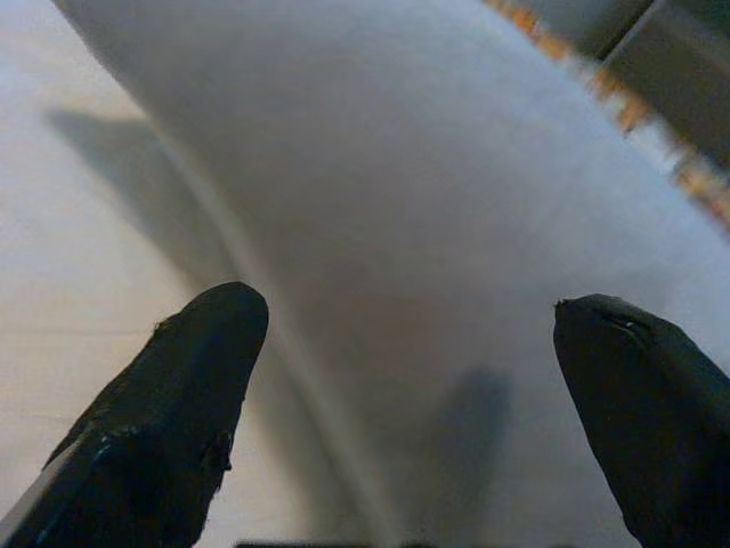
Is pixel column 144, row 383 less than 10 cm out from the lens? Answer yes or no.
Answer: Yes.
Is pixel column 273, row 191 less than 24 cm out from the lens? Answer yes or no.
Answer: Yes.
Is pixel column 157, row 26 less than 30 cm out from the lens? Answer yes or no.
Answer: Yes.
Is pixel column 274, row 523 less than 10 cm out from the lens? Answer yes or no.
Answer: No.
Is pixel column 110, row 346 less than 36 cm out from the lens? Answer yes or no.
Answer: Yes.
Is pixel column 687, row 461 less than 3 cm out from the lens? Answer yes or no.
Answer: No.
